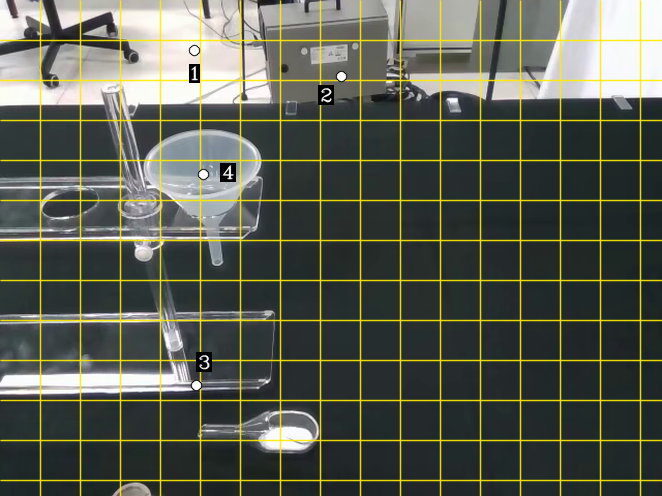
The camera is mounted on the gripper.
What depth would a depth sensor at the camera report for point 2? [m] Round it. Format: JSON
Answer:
{"answer_m": 1.8}
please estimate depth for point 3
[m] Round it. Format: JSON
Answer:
{"answer_m": 0.6}
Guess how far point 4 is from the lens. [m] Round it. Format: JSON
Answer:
{"answer_m": 0.5}
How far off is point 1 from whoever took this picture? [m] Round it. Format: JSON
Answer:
{"answer_m": 2.5}
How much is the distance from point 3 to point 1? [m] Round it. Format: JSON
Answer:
{"answer_m": 2.2}
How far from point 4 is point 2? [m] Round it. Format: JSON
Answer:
{"answer_m": 1.3}
